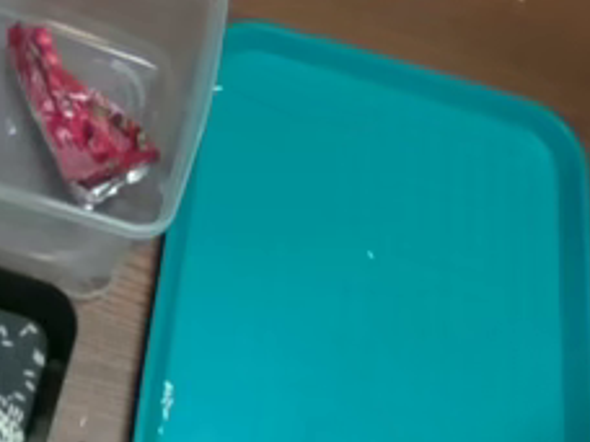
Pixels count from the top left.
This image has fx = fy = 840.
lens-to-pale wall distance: not in view
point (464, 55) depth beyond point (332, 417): 169 mm
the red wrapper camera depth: 506 mm
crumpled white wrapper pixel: crumpled white wrapper not found
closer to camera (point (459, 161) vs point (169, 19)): point (169, 19)
